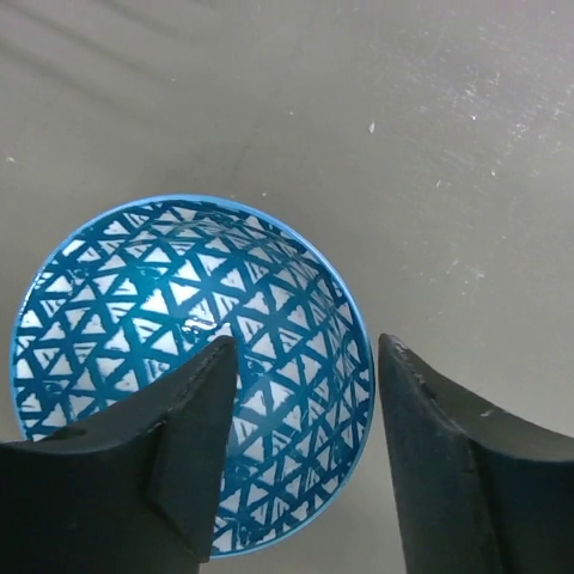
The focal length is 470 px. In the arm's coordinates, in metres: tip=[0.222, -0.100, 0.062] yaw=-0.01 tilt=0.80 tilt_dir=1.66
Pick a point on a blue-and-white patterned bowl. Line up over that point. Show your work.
Blue-and-white patterned bowl: pixel (168, 274)
Where the gripper would land: (313, 335)
Offset right in the image ~ -0.054 m
Offset up in the image ~ 0.022 m
Image right, in the arm's axes = (cos(yaw), sin(yaw)) = (cos(-0.01), sin(-0.01)) = (1.000, -0.010)
Image up, in the arm's axes = (-sin(yaw), cos(yaw)) = (0.010, 1.000)
Move = offset right * image right + offset up * image up = -0.054 * (1.000, -0.010) + 0.022 * (0.010, 1.000) = (-0.054, 0.023) m
Target = tip + move = (0.222, -0.100) + (-0.054, 0.023) = (0.168, -0.077) m
Distance to move = sqrt((-0.054)**2 + 0.023**2) = 0.059 m
Lined up before moving (within 0.02 m)? 0.059 >= 0.02, so no
